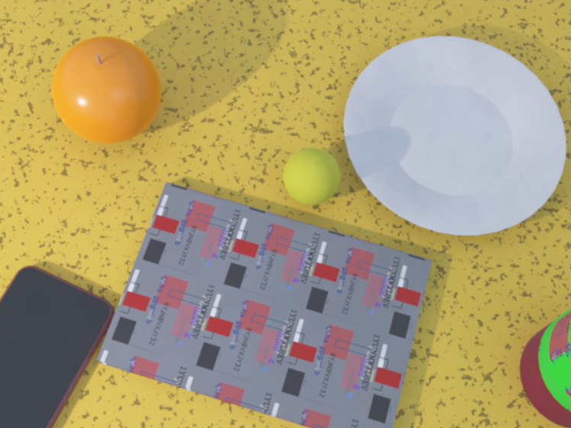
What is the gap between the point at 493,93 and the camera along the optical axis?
0.666 m

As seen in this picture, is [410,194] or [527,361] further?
[410,194]

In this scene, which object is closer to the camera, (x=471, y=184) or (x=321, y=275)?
(x=321, y=275)

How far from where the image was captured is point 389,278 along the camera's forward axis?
1.959 ft

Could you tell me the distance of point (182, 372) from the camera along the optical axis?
0.562 metres

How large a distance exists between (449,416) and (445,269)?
109mm

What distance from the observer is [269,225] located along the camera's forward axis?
23.92 inches

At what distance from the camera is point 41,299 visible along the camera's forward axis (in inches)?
22.72

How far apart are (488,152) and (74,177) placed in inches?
12.75

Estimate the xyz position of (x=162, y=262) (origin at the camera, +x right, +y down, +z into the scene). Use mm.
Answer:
(-89, 36, 592)

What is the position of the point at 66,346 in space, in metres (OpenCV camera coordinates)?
(-0.152, 0.092, 0.566)

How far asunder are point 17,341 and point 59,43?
0.821 feet

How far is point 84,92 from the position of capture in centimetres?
57.4

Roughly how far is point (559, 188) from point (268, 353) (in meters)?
0.267

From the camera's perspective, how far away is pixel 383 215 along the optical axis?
62.6 cm

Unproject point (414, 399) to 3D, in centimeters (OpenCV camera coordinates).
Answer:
(9.1, 13.1, 57.4)

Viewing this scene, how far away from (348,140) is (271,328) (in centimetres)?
15.9

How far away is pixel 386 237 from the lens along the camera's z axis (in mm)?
620

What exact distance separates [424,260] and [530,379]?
11.1 centimetres

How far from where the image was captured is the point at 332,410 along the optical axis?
0.558m
